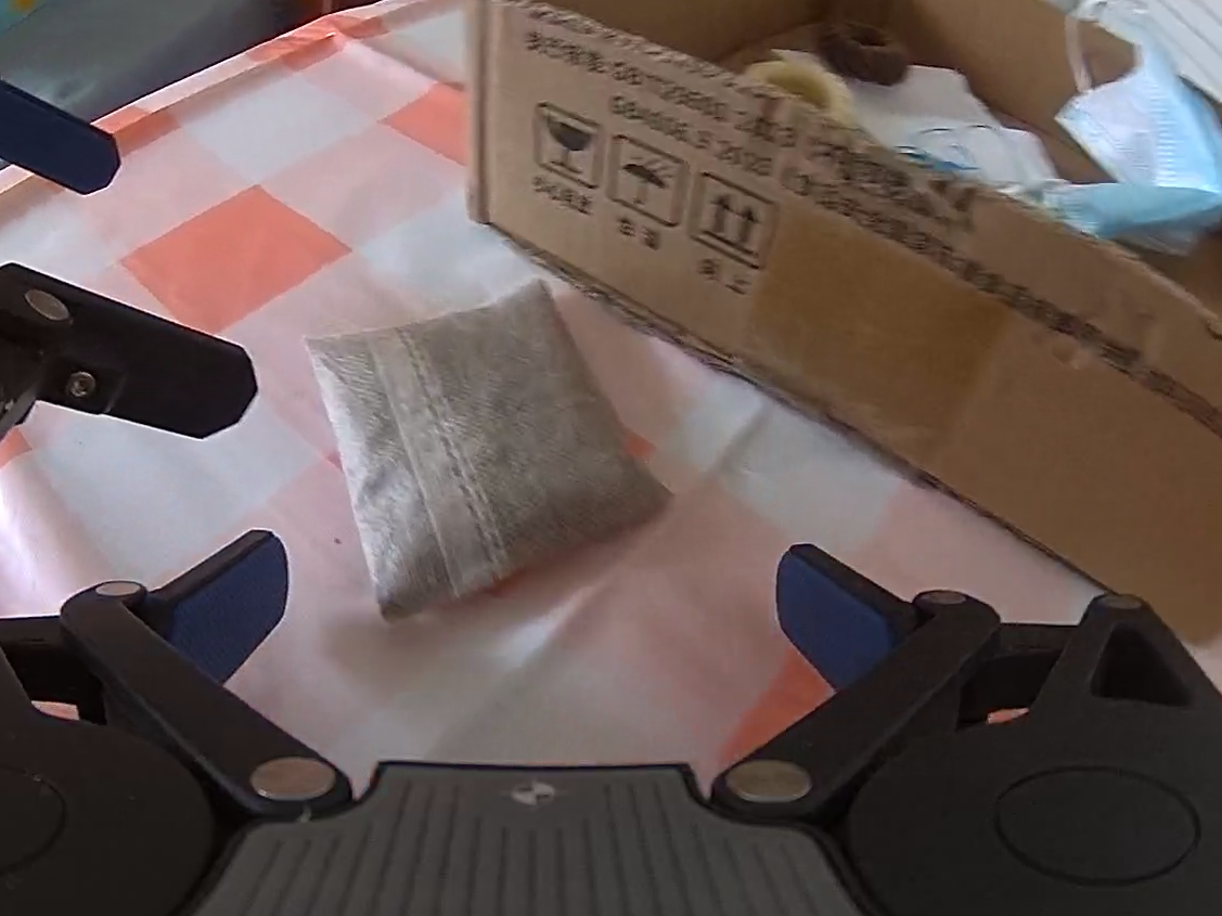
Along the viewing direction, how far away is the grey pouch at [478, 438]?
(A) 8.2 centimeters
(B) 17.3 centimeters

(B) 17.3 centimeters

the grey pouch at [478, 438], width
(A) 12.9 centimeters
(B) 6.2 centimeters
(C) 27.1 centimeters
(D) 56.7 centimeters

(B) 6.2 centimeters

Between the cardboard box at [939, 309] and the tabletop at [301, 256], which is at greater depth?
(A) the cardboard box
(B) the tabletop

(B) the tabletop

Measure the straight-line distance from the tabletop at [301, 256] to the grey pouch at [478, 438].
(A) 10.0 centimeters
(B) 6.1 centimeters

(A) 10.0 centimeters

